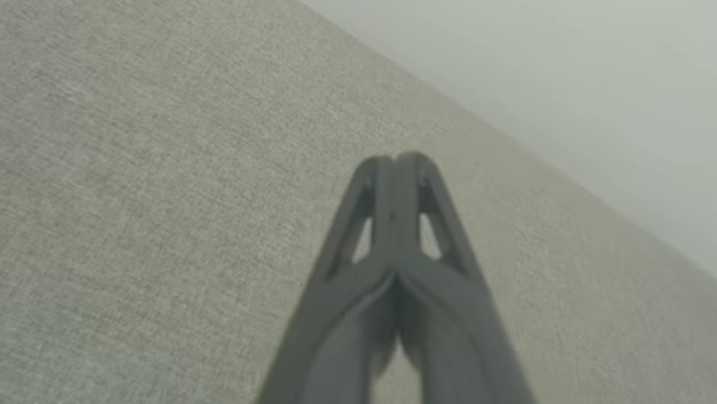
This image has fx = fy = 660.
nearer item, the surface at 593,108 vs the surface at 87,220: The surface at 87,220
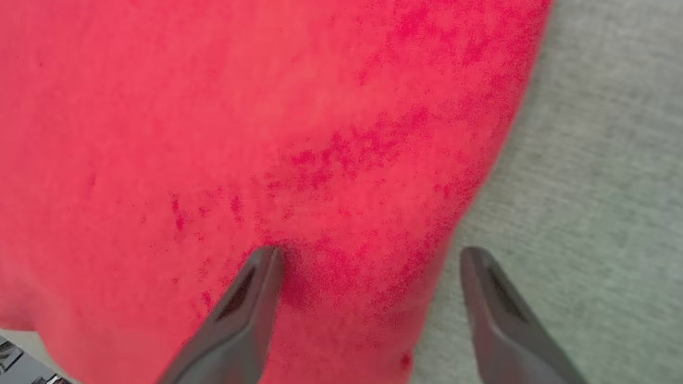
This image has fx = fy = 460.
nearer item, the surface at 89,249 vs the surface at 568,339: The surface at 568,339
